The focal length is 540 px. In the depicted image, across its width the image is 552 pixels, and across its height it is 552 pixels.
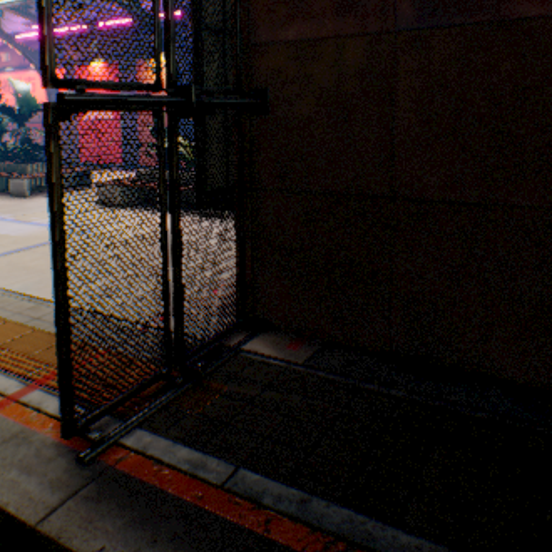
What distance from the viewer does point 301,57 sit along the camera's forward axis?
496cm

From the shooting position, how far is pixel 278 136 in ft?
17.4

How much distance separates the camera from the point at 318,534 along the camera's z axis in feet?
11.0

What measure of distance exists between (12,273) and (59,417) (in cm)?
430

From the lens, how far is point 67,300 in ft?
12.1

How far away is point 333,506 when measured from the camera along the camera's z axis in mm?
3549

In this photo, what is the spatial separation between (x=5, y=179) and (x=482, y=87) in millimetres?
15628

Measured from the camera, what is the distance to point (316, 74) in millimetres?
4942

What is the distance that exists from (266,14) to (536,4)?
237 centimetres

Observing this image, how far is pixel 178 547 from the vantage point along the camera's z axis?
322cm

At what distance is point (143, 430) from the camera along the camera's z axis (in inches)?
166

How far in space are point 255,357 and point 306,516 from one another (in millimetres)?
2076

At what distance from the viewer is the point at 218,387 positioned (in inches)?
190

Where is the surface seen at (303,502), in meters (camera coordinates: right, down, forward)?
(0.14, 1.31, 3.56)

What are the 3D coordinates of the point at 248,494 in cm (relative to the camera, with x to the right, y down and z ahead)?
(-19, 130, 361)

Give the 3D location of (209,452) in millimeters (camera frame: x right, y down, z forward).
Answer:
(-479, 1180, 3996)

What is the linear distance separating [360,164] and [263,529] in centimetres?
308

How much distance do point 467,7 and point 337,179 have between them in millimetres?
1863
